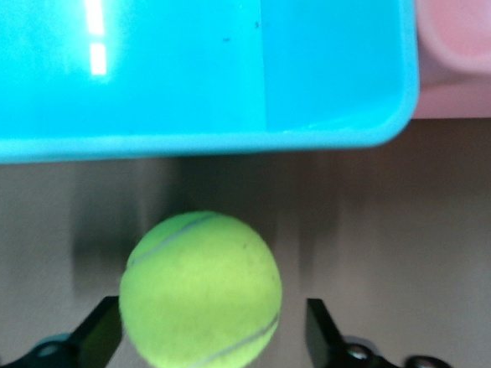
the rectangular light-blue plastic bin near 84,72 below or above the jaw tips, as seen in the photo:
above
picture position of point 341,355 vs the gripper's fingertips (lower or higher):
lower
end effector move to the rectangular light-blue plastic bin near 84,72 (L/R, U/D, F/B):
left by 0.068 m, up by 0.118 m, forward by 0.015 m
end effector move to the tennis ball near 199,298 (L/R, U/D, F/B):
left by 0.003 m, up by 0.027 m, back by 0.048 m
